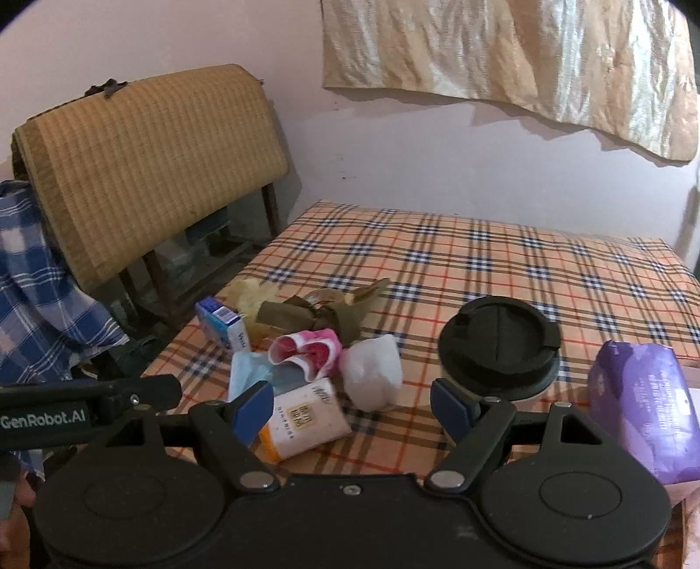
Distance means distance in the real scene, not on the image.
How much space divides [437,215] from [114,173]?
0.725m

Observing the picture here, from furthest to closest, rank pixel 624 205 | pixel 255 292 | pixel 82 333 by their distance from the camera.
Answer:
pixel 624 205 → pixel 82 333 → pixel 255 292

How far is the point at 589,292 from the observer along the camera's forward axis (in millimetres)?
394

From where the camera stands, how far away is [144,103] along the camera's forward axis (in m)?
0.557

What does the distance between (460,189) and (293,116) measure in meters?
0.643

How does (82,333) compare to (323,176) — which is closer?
(82,333)

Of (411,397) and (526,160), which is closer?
(411,397)

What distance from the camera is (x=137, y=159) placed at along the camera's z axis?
58.3 centimetres

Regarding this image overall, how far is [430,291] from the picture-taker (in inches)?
16.91

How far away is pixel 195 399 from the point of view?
12.31 inches

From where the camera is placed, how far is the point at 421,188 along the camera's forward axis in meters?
1.030

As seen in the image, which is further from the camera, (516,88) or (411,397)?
(516,88)

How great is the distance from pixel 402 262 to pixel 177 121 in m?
0.679

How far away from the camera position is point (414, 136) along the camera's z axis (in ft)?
3.052

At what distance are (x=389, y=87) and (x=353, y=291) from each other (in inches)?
29.42

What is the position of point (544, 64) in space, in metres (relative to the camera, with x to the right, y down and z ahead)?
(0.541, -0.686, 0.605)

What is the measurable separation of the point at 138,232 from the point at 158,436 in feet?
2.484

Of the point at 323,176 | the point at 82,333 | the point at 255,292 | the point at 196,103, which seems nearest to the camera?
the point at 255,292

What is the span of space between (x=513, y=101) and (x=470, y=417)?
3.203 feet

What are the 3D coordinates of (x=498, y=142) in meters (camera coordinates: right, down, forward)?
(0.447, -0.507, 0.841)

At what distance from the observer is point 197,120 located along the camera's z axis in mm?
687

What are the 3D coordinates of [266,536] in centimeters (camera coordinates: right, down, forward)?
(-1.4, 3.7, 4.1)

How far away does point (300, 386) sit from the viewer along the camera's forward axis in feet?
0.965
